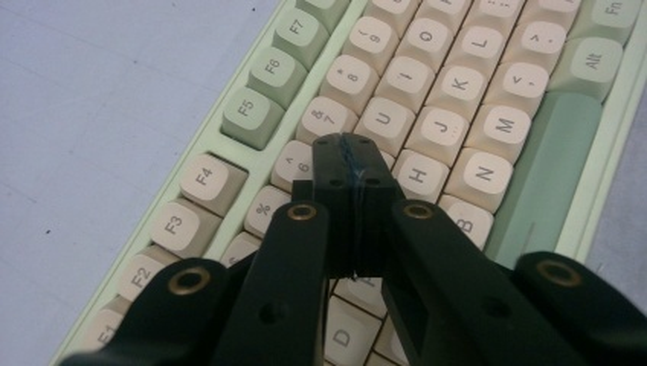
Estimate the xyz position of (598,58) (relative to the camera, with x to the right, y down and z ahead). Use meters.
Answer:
(0.096, -0.043, 0.113)

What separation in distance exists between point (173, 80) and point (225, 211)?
101 mm

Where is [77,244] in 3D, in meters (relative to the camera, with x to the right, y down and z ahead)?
(-0.118, 0.030, 0.157)

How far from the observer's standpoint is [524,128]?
0.109 meters

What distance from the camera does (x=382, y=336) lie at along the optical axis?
0.100m

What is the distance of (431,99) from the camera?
0.391ft

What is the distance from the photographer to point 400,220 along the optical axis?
7.4 centimetres

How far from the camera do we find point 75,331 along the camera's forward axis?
11.4 centimetres

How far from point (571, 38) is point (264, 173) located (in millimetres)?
124

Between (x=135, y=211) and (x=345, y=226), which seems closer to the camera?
(x=345, y=226)

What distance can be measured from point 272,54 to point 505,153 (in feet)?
0.293

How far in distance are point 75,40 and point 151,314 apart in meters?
0.217

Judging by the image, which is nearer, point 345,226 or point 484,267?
point 484,267

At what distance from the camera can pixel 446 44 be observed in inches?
4.88

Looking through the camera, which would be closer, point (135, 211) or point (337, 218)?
point (337, 218)

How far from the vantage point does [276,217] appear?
75mm

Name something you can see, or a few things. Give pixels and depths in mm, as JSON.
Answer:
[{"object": "keyboard", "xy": [490, 115], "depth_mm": 112}]

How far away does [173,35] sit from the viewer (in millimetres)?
187
